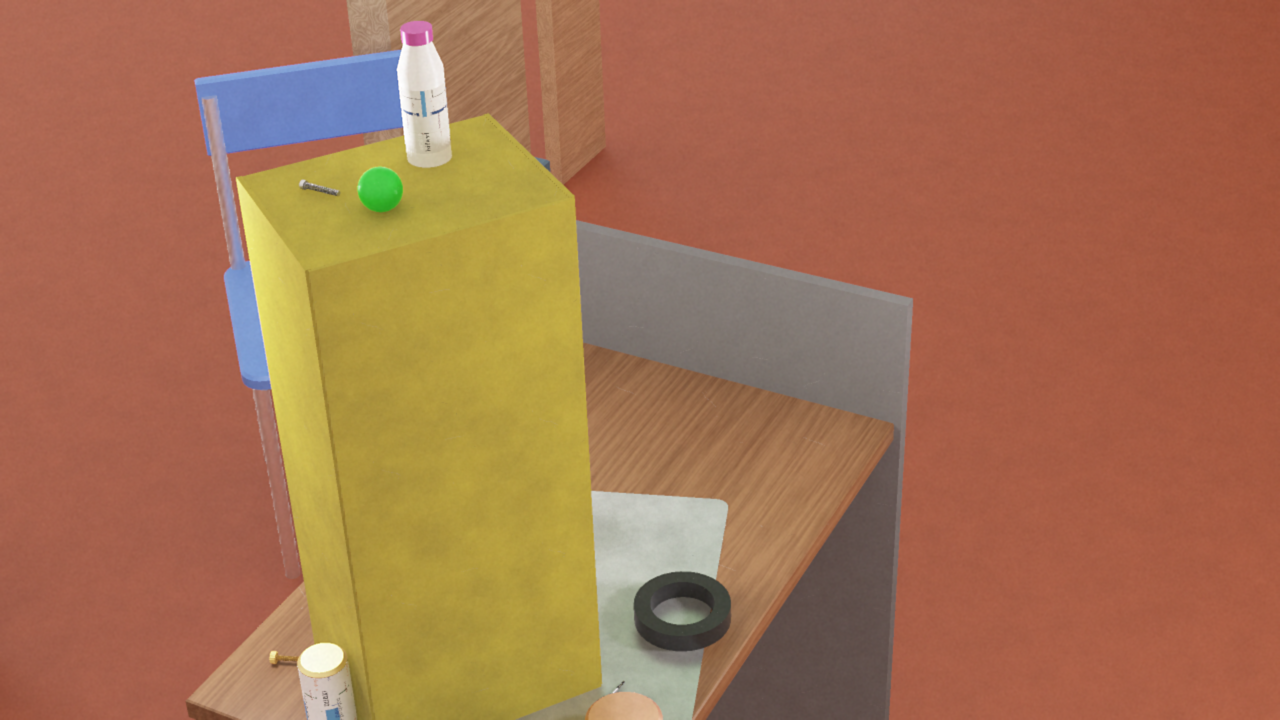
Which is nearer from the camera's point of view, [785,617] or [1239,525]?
[785,617]

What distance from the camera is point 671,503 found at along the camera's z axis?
2.453 metres

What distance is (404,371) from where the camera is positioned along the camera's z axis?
6.008ft

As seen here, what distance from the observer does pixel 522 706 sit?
213.3 cm

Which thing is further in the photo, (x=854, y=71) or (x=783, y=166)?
(x=854, y=71)

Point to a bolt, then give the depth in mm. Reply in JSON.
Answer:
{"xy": [318, 188], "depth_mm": 1845}

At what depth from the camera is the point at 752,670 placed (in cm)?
296.4

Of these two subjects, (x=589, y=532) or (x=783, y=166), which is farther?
(x=783, y=166)

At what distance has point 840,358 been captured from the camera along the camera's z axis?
2569 mm

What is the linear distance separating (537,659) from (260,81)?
5.573 ft

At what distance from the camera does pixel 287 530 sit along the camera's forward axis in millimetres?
3536

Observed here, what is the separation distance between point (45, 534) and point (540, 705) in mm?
1903

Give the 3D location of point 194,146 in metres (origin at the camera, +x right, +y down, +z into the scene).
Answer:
(-1.186, -0.568, 5.088)

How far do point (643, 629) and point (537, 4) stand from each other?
2.634 meters

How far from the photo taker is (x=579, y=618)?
6.914 ft

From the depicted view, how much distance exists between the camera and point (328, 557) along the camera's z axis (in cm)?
200.4

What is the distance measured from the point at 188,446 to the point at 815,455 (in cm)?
184.8

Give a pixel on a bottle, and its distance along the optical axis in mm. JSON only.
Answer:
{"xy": [423, 97], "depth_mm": 1844}

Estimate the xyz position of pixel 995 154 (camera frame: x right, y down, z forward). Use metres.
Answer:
(0.913, -0.528, 4.912)
